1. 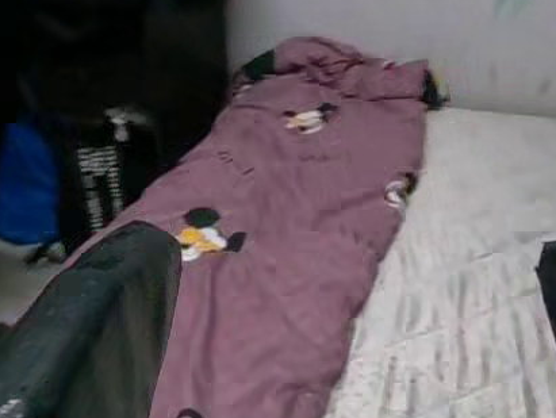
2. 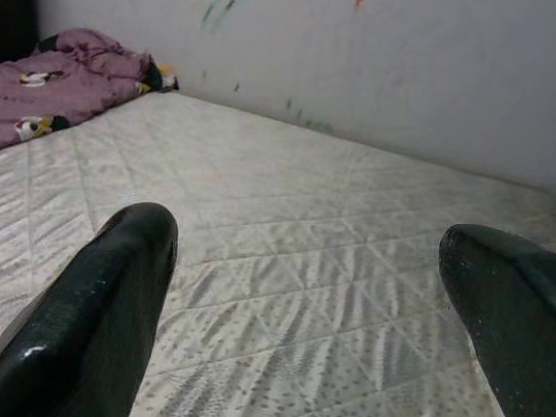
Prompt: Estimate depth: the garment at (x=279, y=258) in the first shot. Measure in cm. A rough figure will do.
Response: Roughly 72 centimetres from the viewpoint.

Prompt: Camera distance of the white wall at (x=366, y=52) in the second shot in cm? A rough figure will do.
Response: Looks like 119 centimetres.

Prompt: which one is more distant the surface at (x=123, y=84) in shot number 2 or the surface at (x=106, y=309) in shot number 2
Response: The farther one is the surface at (x=123, y=84) in shot number 2.

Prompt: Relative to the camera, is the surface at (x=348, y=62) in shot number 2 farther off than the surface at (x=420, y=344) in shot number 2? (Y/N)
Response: Y

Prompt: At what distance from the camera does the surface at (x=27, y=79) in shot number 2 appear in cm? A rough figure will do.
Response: Estimated at 121 centimetres.

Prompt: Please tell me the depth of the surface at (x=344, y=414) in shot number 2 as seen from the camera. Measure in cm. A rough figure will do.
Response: It's about 50 centimetres away.

